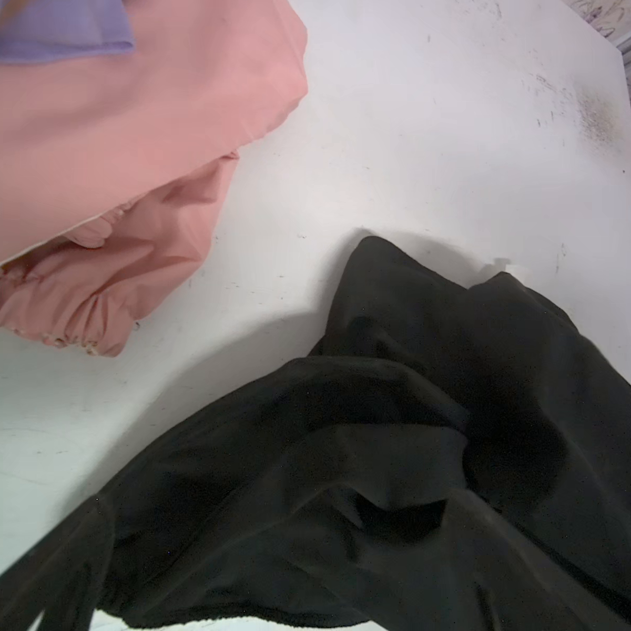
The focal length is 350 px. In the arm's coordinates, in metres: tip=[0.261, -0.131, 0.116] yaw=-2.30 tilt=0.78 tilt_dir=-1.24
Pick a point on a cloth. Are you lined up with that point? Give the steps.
Cloth: pixel (360, 496)
Spot straight below the gripper: (198, 457)
Error right in the picture ≈ 0.072 m
Error up in the picture ≈ -0.018 m
Picture right, in the arm's axes = (cos(yaw), sin(yaw)) = (cos(-2.30), sin(-2.30)) = (-0.666, -0.746)
Picture up, in the arm's axes = (-sin(yaw), cos(yaw)) = (0.746, -0.666)
Move = error right × picture right + error up × picture up = 0.072 × (-0.666, -0.746) + (-0.018) × (0.746, -0.666) = (-0.061, -0.042) m
Target = tip + move = (0.261, -0.131) + (-0.061, -0.042) = (0.200, -0.173) m
Distance to move = √((-0.061)² + (-0.042)²) = 0.074 m
Lined up (within 0.02 m)? 0.074 ≥ 0.02, so no
